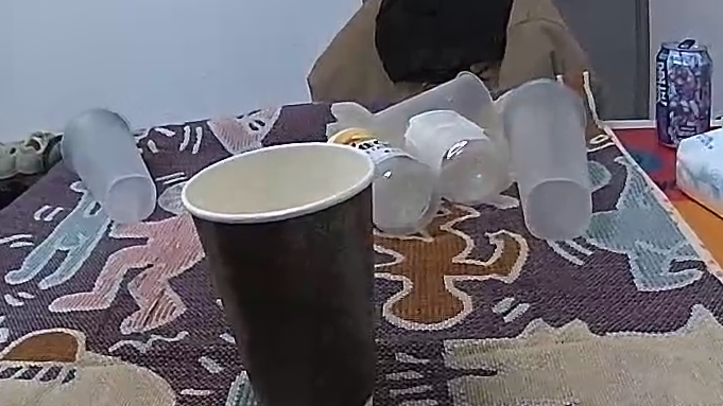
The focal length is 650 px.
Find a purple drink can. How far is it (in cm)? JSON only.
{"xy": [683, 66], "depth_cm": 58.9}
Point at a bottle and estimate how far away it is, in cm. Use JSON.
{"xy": [406, 190], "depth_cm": 51.1}
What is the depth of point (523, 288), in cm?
42.8
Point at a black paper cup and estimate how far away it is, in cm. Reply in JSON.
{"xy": [281, 214], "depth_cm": 25.9}
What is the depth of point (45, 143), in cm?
203.0
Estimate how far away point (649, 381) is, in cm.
32.1
